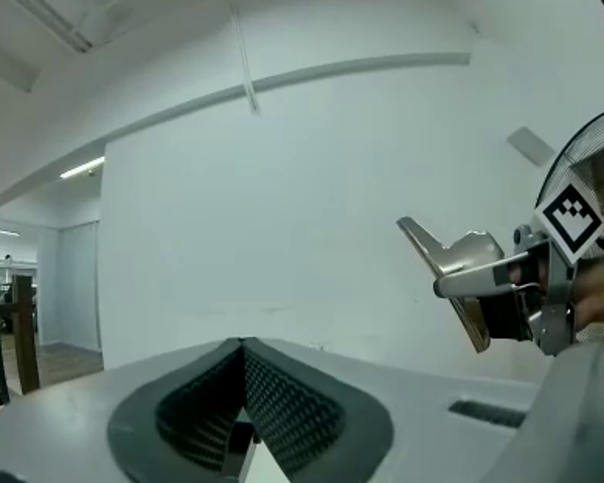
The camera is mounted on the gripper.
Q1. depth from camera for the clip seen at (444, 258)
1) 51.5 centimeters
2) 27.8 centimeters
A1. 2)

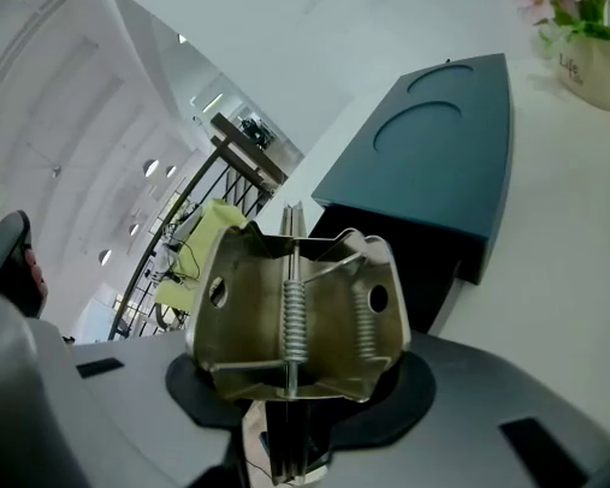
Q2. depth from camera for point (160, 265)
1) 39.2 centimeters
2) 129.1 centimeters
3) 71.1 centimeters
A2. 2)

